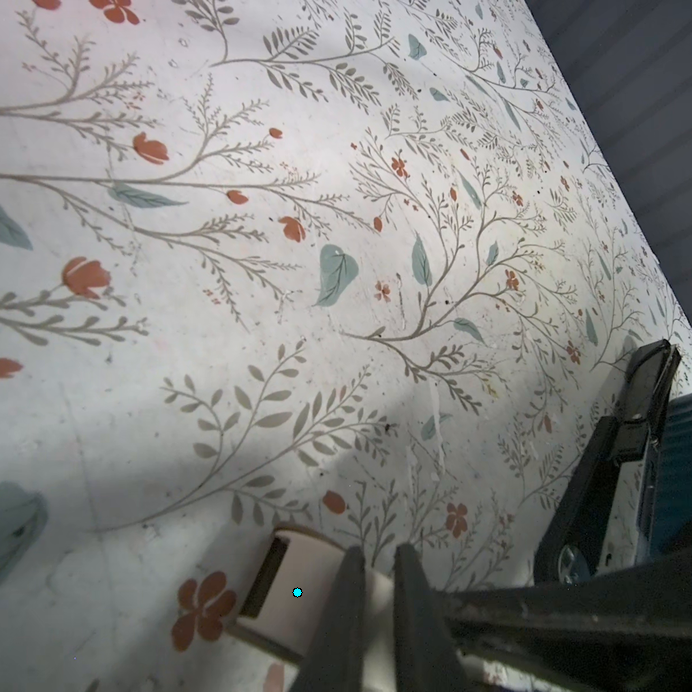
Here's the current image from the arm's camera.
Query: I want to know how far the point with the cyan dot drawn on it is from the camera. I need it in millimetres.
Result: 99 mm
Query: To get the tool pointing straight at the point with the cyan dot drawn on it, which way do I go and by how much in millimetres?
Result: left: 20 mm, down: 9 mm
